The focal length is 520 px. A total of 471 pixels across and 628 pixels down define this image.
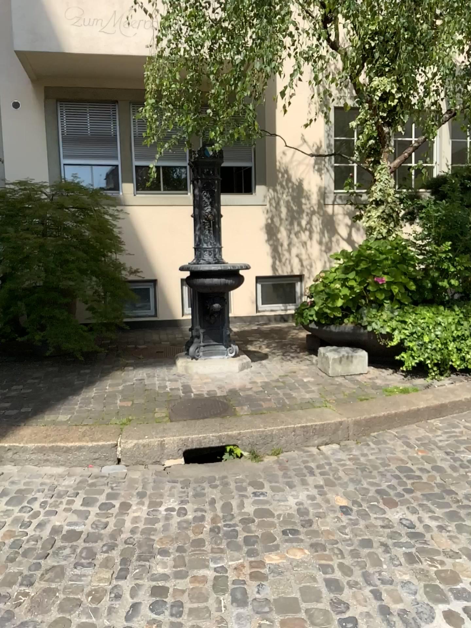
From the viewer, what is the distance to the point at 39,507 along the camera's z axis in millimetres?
2742

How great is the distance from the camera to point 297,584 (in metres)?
2.08

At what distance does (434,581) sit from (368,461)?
4.03 ft

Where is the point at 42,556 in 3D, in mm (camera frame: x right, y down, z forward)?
(-851, 1069, 2293)

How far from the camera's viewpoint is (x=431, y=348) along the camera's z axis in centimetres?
458

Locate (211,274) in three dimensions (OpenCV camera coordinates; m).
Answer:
(-0.22, -0.33, 4.61)

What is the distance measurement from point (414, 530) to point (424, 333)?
244 cm

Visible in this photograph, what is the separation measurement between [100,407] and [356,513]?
2282mm

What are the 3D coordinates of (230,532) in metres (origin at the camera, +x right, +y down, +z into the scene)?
(-0.03, 1.04, 2.49)

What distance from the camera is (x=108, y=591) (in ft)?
6.75

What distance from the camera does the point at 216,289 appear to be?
15.3 feet

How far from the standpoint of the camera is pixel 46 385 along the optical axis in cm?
461

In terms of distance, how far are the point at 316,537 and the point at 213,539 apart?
48cm

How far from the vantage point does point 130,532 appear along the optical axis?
2496 millimetres

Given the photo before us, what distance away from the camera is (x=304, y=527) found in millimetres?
2508

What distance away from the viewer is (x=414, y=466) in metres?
3.18
